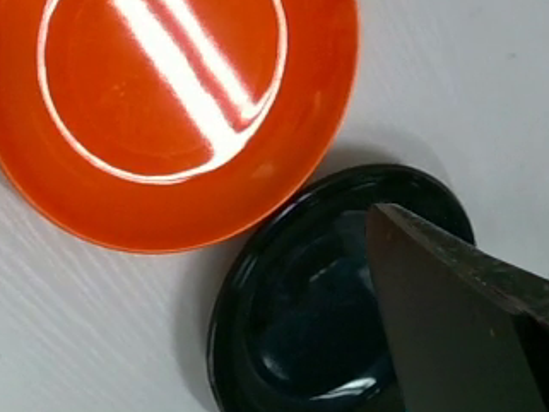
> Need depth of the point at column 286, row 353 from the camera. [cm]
Around 32.3 centimetres
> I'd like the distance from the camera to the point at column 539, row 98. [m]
Around 0.362 metres
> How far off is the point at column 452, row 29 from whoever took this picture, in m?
Around 0.317 metres
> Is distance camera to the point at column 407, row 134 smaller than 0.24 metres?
No
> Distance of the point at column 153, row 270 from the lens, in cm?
Around 28.0 centimetres
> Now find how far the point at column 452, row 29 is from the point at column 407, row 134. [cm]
Around 5.2 centimetres
